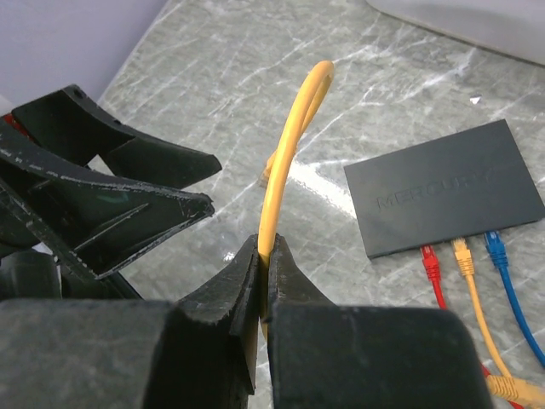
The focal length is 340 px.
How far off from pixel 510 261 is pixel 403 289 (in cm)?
10.0

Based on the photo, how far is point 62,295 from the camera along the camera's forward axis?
0.389m

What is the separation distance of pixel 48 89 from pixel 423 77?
566 millimetres

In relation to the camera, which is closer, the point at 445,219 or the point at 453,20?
the point at 445,219

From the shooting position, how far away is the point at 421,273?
1.086ft

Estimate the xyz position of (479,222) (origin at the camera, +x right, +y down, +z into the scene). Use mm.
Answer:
(182, 18, 302)

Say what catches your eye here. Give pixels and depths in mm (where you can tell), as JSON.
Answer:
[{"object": "yellow cable", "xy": [294, 128]}, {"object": "flat black switch", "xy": [443, 188], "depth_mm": 320}]

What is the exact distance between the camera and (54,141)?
21.5 centimetres

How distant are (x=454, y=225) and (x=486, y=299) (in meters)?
0.075

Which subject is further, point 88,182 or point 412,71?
point 412,71

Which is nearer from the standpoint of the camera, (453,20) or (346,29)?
(453,20)

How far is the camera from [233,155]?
442 millimetres

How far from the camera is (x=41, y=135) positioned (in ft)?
0.678

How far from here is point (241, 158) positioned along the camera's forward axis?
1.432 ft

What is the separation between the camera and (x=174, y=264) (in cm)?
43.2

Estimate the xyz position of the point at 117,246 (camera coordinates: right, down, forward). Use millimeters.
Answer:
(-99, 27, 205)

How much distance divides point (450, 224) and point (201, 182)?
302mm

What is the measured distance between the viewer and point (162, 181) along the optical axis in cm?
26.0
